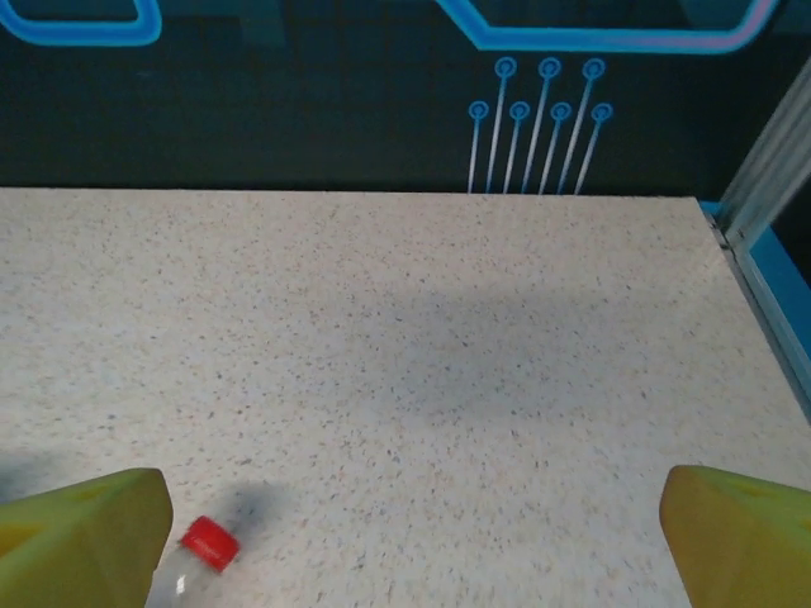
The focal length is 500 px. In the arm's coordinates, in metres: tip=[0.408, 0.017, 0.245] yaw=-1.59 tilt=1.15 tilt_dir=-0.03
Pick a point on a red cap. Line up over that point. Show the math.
Red cap: at (210, 542)
Where the gripper would land: below the image
Gap right in the image ≈ -0.106 m
Gap up in the image ≈ 0.038 m
Image right, in the arm's axes = (cos(yaw), sin(yaw)) = (cos(-1.59), sin(-1.59)) = (-0.019, -1.000)
Image up, in the arm's axes = (-sin(yaw), cos(yaw)) = (1.000, -0.019)
Move = gap right * image right + gap up * image up = -0.106 * (-0.019, -1.000) + 0.038 * (1.000, -0.019) = (0.040, 0.105) m
Target = tip + move = (0.408, 0.017) + (0.040, 0.105) = (0.448, 0.122) m
Distance to move = sqrt(0.040^2 + 0.105^2) = 0.112 m
Already lined up (within 0.02 m)? 0.112 >= 0.02, so no
